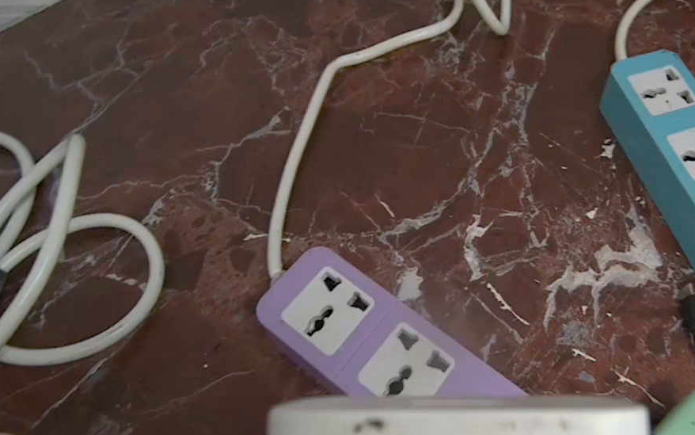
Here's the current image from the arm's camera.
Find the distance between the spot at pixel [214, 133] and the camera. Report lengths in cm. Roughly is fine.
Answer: approx. 39 centimetres
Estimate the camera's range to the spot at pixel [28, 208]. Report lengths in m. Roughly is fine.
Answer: approx. 0.37 metres
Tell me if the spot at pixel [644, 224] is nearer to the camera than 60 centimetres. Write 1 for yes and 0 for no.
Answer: 1
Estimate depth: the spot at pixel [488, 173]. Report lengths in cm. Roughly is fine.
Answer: approx. 33 centimetres
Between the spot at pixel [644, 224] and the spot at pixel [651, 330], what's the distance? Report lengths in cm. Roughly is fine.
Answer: approx. 7 centimetres
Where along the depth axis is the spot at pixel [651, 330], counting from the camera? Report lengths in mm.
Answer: approx. 259 millimetres
